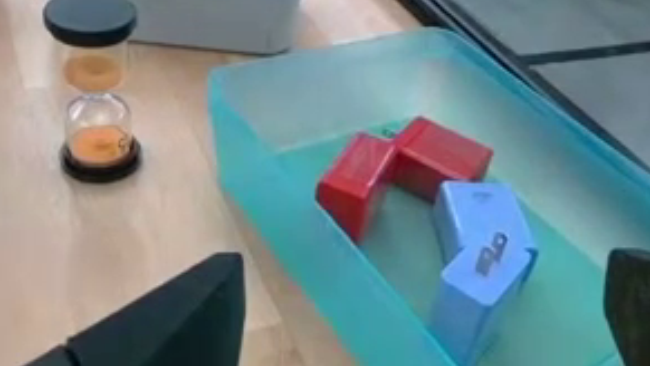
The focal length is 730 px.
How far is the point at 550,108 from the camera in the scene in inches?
17.12

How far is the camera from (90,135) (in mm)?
413

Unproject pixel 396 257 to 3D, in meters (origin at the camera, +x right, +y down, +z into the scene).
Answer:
(0.041, 0.042, 0.410)

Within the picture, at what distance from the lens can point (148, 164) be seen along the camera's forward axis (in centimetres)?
44.5

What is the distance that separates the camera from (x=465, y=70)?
1.592 ft

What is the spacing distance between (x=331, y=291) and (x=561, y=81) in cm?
218.7

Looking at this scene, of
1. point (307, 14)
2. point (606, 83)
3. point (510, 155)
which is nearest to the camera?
point (510, 155)

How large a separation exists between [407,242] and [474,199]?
1.80 inches

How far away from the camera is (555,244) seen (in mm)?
434

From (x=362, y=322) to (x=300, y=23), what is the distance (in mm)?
346

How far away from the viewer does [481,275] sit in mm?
326

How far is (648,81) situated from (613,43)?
263 millimetres

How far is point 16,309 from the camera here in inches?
13.81

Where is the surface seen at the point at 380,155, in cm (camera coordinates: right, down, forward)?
(3.2, -1.6, 40.5)

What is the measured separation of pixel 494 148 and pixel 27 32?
35.0 cm

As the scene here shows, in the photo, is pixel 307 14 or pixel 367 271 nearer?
pixel 367 271

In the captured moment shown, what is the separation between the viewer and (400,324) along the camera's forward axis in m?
0.301

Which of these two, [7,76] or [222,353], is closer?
[222,353]

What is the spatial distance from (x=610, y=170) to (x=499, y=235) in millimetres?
108

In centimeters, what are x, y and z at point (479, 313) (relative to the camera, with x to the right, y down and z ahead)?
(6.8, 5.7, 31.7)

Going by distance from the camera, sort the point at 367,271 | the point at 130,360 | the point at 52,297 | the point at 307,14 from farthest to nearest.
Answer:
1. the point at 307,14
2. the point at 52,297
3. the point at 367,271
4. the point at 130,360

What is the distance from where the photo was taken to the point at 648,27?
9.142 ft

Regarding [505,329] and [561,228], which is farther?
[561,228]
